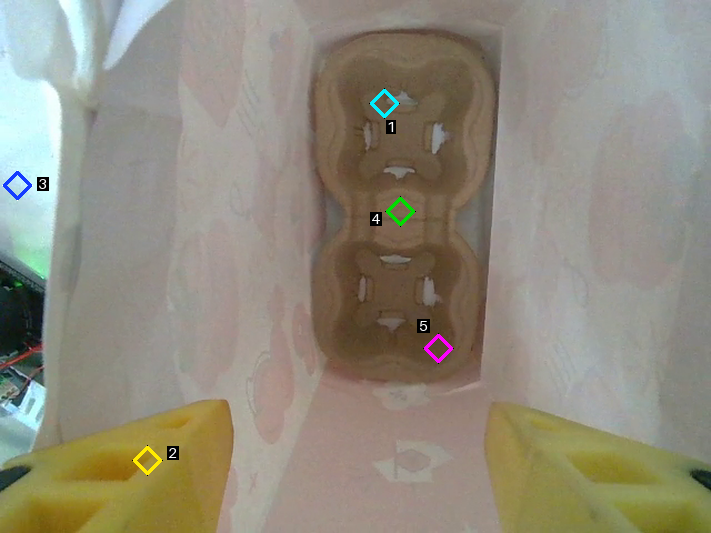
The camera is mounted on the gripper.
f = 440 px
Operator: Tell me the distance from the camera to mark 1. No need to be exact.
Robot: 292 millimetres
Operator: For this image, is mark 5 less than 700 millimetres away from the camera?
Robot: yep
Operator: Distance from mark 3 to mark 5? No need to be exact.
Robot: 342 millimetres
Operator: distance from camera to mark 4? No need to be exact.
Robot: 270 millimetres
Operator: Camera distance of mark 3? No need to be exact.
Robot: 336 millimetres
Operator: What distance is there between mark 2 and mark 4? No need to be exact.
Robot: 219 millimetres
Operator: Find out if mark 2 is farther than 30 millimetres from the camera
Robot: yep
